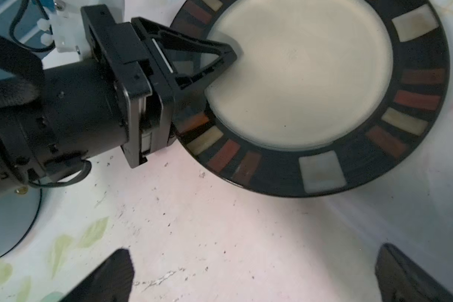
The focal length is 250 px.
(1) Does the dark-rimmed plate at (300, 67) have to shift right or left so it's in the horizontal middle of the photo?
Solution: left
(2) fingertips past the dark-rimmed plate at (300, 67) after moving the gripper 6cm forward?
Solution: no
